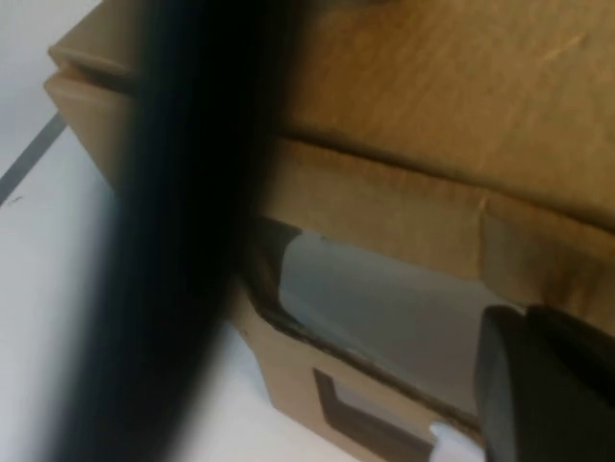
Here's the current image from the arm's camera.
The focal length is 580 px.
Q1. which is nearer, the point at <234, 382> or the point at <17, 35>
A1. the point at <234, 382>

Q2. How far does the point at <97, 361> lie from the point of view of this shot? Report lengths in inches.
A2. approx. 18.4 inches

Q3. Does the point at <78, 19> appear closer to the camera than the point at <22, 433> in this picture? True or false?
A3. false

Q4. Estimate the camera's range to the point at <289, 441>. Report lengths in inches.
A4. approx. 15.2 inches

